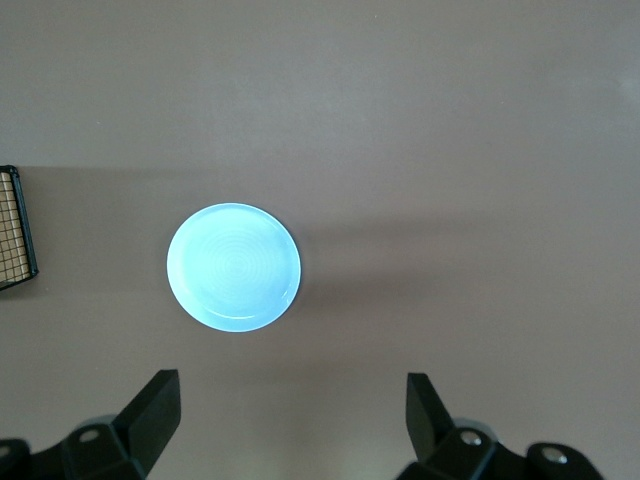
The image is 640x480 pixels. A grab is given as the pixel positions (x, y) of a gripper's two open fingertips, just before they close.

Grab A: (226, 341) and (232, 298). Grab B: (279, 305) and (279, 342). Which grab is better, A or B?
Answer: A

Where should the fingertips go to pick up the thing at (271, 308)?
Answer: [[230, 338], [231, 301]]

